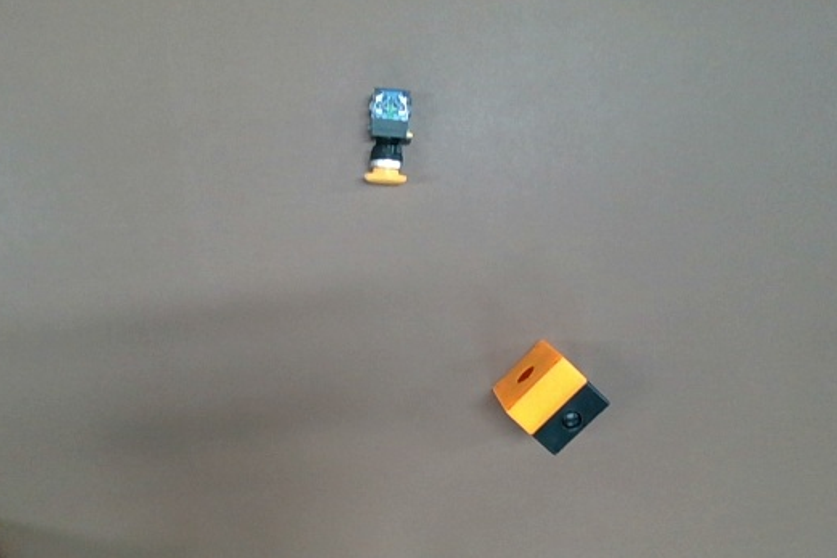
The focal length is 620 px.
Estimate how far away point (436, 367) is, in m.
0.631
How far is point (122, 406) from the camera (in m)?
0.644
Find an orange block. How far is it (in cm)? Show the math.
Pixel: (548, 396)
Endpoints: (515, 363), (579, 430)
Size in pixels = sqrt((579 - 515)^2 + (430 - 363)^2) = 93 px
Physical size: about 8.9 cm
Distance from the camera = focal length * physical size / size in pixels = 620 * 8.9 / 93 = 59.3 cm
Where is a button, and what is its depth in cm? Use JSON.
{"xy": [386, 137], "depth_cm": 55.0}
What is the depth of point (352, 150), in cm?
57.4
